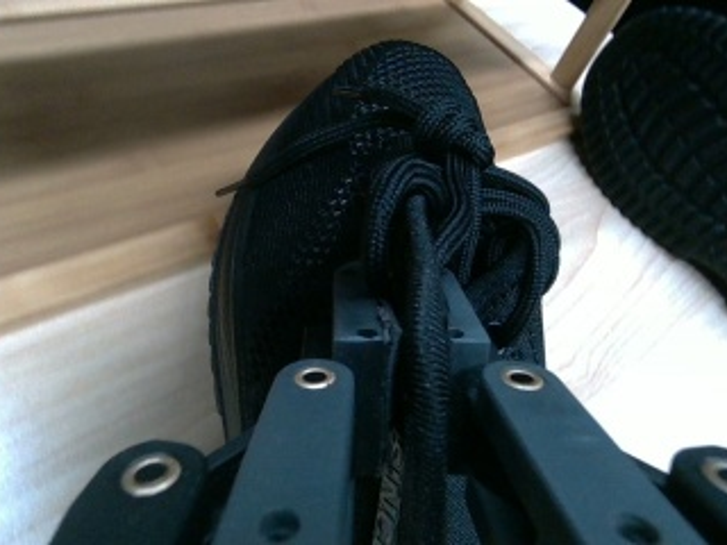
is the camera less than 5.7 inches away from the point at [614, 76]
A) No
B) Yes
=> A) No
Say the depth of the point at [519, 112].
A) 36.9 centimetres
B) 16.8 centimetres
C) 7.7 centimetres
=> A) 36.9 centimetres
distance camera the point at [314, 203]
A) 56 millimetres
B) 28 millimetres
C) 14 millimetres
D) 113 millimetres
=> D) 113 millimetres
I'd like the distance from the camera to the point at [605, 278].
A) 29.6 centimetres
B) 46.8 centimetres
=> A) 29.6 centimetres
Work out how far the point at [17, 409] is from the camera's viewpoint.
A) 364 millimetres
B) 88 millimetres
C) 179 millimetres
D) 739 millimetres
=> C) 179 millimetres
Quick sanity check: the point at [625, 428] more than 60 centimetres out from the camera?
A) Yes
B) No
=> B) No
